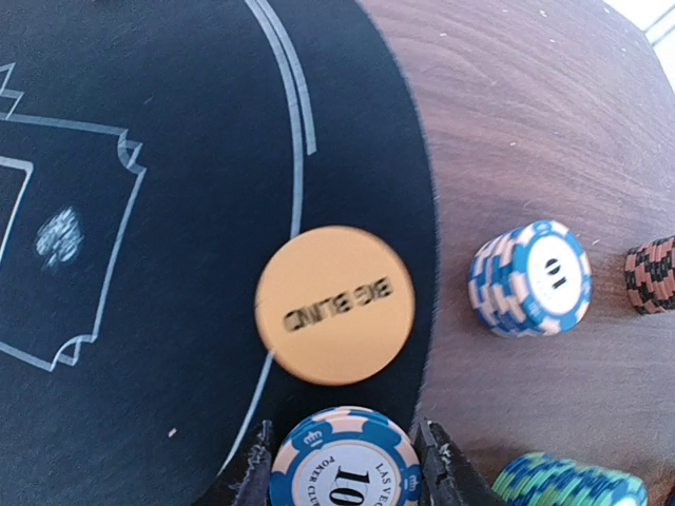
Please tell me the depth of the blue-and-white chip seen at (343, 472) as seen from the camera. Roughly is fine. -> 3 inches
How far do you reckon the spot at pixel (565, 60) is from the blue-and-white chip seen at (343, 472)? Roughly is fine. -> 10 inches
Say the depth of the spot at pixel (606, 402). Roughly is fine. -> 5 inches
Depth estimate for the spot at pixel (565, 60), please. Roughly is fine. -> 7 inches
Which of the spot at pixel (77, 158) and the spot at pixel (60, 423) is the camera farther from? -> The spot at pixel (77, 158)
